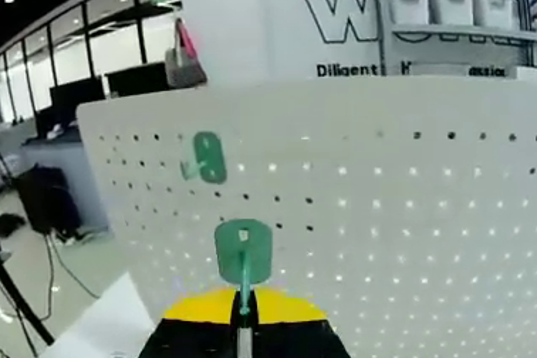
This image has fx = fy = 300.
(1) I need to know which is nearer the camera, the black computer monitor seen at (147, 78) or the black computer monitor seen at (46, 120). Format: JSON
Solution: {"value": "black computer monitor seen at (46, 120)"}
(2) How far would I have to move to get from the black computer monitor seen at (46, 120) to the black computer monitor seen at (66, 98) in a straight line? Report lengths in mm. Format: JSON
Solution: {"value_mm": 270}
